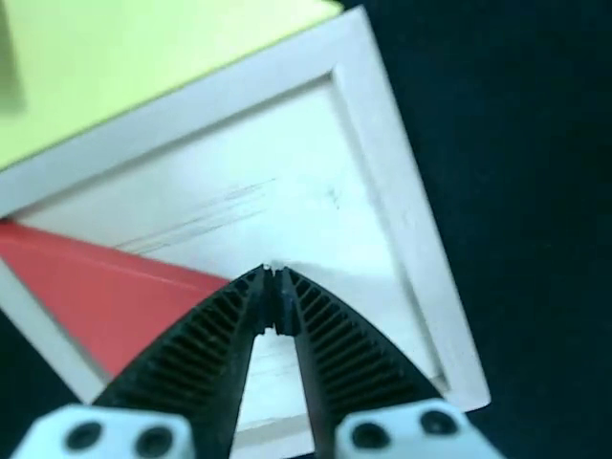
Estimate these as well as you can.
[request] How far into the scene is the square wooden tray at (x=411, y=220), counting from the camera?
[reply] 4.7 inches
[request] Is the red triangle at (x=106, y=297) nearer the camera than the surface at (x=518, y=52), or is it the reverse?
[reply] The surface at (x=518, y=52)
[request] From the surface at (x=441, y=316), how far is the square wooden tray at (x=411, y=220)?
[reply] 1.4 inches
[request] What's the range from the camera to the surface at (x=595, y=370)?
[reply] 5.9 inches
